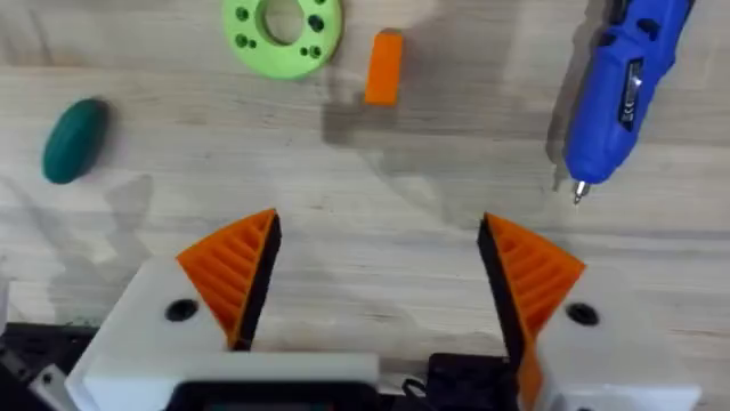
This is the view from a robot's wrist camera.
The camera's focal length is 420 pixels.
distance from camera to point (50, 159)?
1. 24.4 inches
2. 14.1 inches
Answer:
2.
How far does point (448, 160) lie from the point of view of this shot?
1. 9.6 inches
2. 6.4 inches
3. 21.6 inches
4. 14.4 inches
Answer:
4.
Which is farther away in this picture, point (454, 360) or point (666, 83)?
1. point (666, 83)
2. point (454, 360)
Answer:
2.
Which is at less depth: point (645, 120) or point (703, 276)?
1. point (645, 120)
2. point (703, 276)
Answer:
1.
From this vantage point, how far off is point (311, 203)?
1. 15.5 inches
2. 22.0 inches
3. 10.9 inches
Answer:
1.
